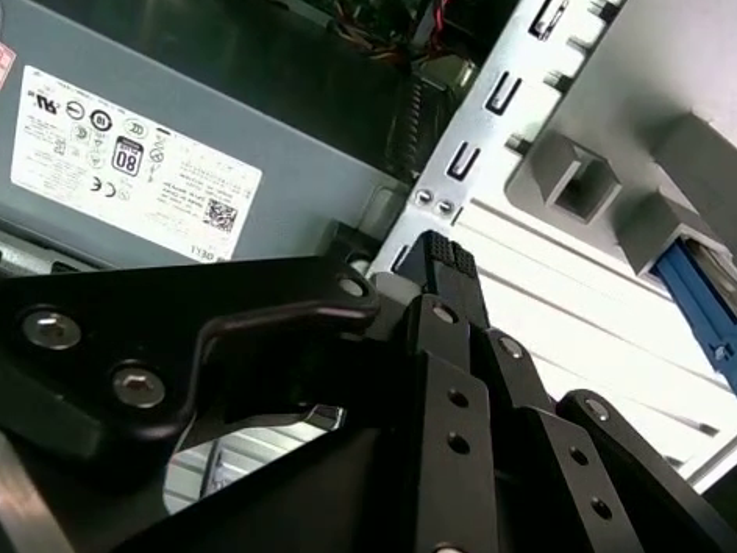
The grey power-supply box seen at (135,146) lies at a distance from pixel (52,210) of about 1.6 in.
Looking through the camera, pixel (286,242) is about 8.6 in away.
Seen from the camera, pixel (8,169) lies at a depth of 8.4 in.
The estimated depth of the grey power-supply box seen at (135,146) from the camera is 8.1 in.
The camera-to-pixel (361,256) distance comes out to 8.1 in.
